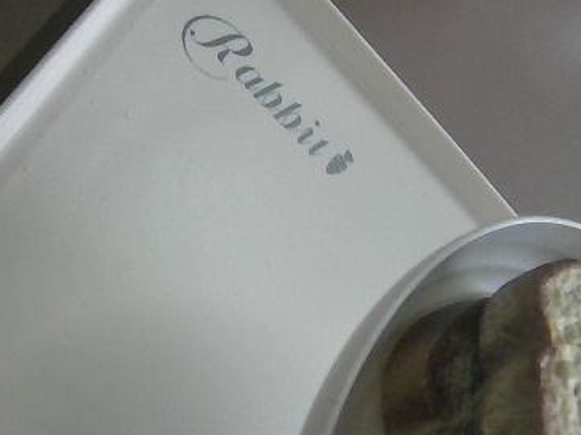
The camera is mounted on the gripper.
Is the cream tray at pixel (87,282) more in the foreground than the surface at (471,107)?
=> yep
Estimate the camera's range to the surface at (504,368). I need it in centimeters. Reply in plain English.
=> The surface at (504,368) is at a depth of 15.2 centimeters.
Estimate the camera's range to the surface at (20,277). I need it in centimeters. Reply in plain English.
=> The surface at (20,277) appears at a camera distance of 20.5 centimeters.
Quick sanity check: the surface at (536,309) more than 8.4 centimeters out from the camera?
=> yep
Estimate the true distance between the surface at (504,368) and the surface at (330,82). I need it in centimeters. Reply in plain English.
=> The segment joining the surface at (504,368) and the surface at (330,82) has a length of 18.1 centimeters.
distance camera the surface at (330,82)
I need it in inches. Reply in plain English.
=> The estimated depth of the surface at (330,82) from the camera is 12.2 inches.
